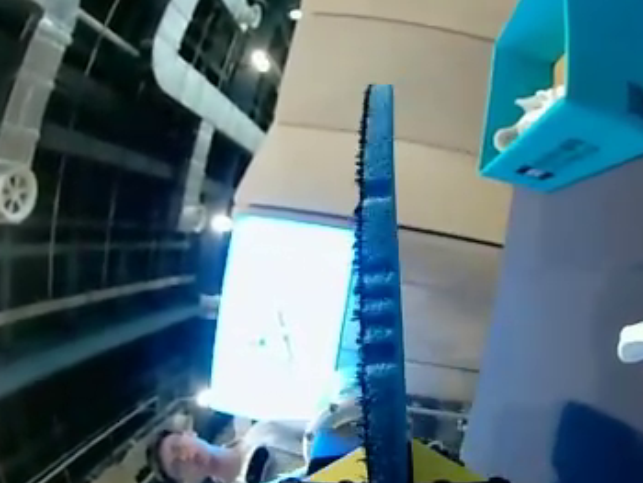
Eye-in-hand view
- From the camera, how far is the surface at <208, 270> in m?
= 6.94
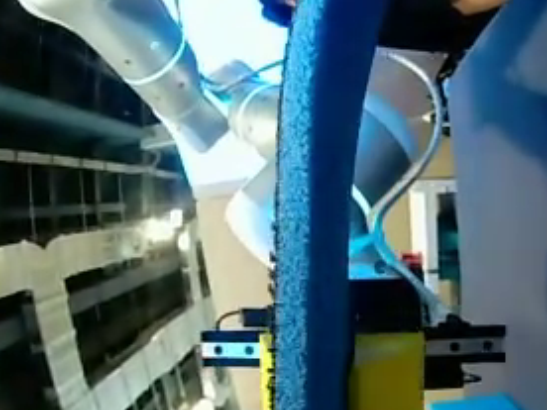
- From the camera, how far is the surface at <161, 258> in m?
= 6.97
